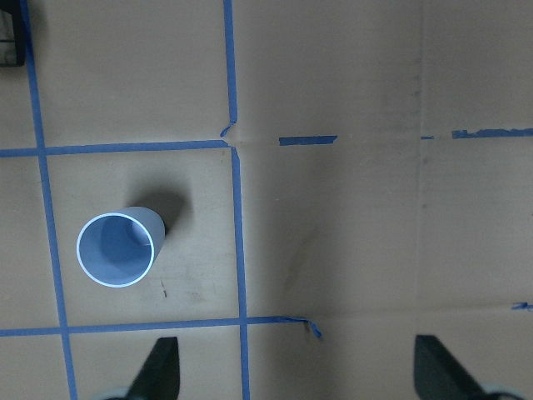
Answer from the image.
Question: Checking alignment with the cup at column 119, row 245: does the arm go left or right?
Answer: left

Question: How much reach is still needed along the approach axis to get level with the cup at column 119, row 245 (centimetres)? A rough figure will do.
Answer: 31 cm

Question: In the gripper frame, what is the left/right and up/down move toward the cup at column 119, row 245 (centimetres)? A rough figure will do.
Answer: 20 cm to the left and 3 cm down

